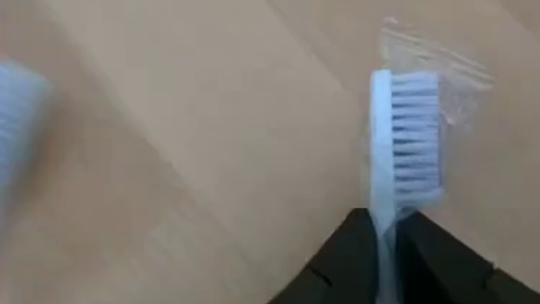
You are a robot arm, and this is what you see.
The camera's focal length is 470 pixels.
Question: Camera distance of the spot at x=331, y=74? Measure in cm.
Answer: 12.4cm.

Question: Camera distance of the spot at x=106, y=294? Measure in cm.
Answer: 12.0cm.

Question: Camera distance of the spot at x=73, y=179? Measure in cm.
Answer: 12.8cm.

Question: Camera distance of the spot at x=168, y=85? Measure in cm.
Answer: 13.0cm.

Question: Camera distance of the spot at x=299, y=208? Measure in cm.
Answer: 11.7cm.

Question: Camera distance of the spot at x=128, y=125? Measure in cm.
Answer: 13.0cm.

